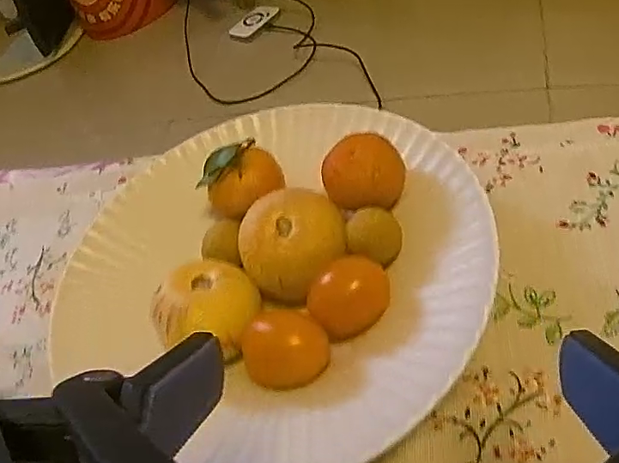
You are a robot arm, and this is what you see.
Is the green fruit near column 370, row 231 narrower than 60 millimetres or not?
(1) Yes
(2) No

(1) Yes

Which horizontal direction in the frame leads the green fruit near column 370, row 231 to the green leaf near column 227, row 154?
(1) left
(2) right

(1) left

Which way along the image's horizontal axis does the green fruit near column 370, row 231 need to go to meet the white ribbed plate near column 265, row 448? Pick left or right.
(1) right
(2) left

(2) left

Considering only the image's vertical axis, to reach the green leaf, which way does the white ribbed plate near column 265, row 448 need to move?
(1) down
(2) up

(2) up

